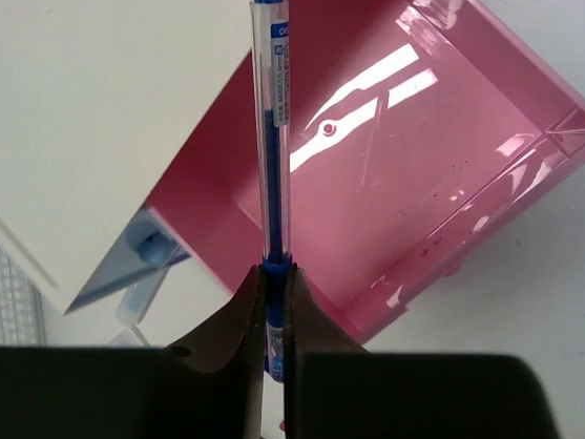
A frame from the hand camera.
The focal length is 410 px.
please estimate depth for the slim blue pen at (x=272, y=131)
In centimetres, please.
11.4 cm
please estimate depth for pixel (x=132, y=159)
In centimetres, please.
18.2 cm
please estimate depth for pixel (x=476, y=62)
In centimetres, please.
19.2 cm
please estimate depth for pixel (x=263, y=7)
In centimetres, please.
9.8 cm
please estimate depth for pixel (x=224, y=341)
In centimetres, please.
8.2 cm
please estimate depth for pixel (x=453, y=59)
In centimetres, please.
19.9 cm
Of pixel (x=482, y=305) and pixel (x=127, y=321), which has the smaller depth?
pixel (x=482, y=305)
Estimate how far pixel (x=127, y=321) lies from the slim blue pen at (x=272, y=131) in the physical scene. In centimetres, please.
34.9 cm
